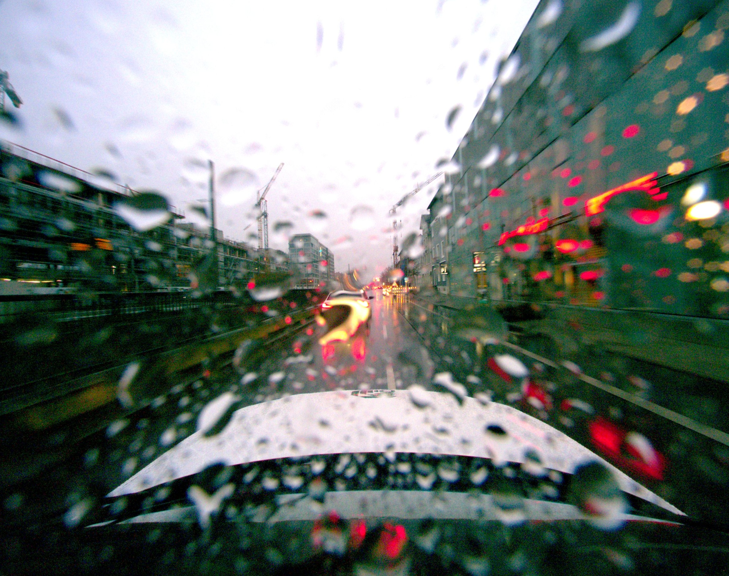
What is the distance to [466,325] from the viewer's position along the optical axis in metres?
10.5

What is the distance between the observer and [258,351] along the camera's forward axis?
21.4ft

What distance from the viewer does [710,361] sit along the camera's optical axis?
495cm

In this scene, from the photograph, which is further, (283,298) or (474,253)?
(474,253)

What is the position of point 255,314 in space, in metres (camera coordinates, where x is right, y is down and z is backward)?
(-3.22, 0.79, -7.72)

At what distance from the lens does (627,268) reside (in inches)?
436

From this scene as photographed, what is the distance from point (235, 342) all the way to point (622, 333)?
9.24m

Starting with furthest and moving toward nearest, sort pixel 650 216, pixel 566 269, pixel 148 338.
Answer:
pixel 566 269 > pixel 650 216 > pixel 148 338

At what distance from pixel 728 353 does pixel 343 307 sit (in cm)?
906

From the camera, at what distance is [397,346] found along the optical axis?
39023 mm

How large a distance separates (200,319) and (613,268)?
15140mm

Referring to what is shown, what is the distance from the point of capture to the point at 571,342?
719cm

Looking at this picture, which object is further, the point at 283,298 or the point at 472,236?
the point at 472,236

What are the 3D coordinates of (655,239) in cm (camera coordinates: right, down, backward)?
(1020, -165, -973)

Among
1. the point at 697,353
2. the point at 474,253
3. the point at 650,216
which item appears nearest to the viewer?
the point at 697,353

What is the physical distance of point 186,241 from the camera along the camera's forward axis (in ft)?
229

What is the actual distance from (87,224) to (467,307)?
2305 inches

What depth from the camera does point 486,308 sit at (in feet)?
53.3

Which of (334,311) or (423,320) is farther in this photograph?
(423,320)

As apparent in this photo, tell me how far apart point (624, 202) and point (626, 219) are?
2.73ft

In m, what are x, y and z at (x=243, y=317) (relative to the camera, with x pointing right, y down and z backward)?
(-3.29, 0.80, -7.09)

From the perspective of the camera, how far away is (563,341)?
7203 mm

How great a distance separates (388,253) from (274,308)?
3153cm
